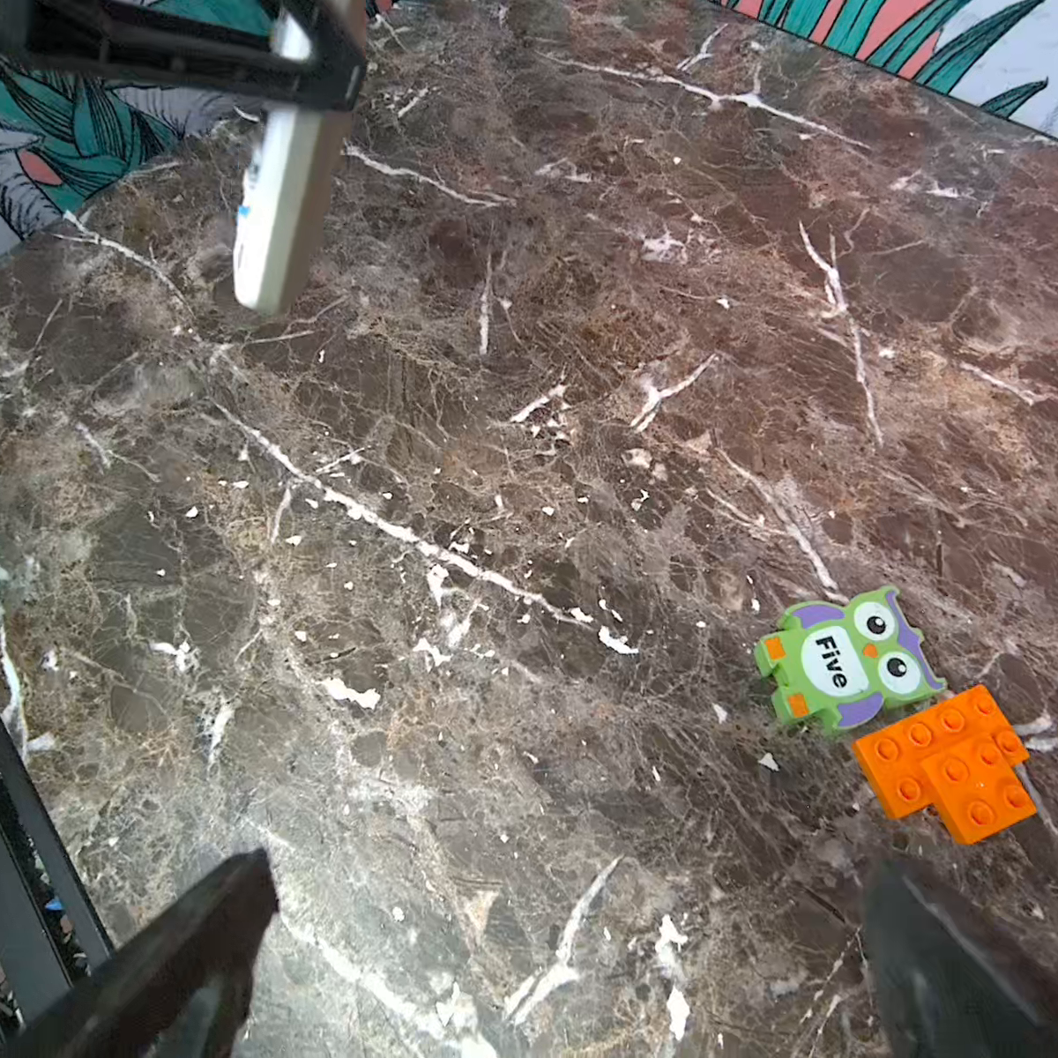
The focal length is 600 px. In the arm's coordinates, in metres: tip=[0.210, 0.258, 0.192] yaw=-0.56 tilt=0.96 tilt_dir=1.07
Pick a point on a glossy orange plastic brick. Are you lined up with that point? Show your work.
Glossy orange plastic brick: pixel (948, 767)
Spot straight below the gripper: (594, 888)
Error right in the image ≈ 0.146 m
Error up in the image ≈ 0.038 m
Image right, in the arm's axes = (cos(yaw), sin(yaw)) = (cos(-0.56), sin(-0.56)) = (0.847, -0.531)
Image up, in the arm's axes = (-sin(yaw), cos(yaw)) = (0.531, 0.847)
Move = error right × image right + error up × image up = 0.146 × (0.847, -0.531) + 0.038 × (0.531, 0.847) = (0.144, -0.045) m
Goal = tip + move = (0.210, 0.258) + (0.144, -0.045) = (0.354, 0.213) m
Length of the move = √(0.144² + (-0.045)²) = 0.151 m
Lined up (within 0.02 m)? 0.151 ≥ 0.02, so no
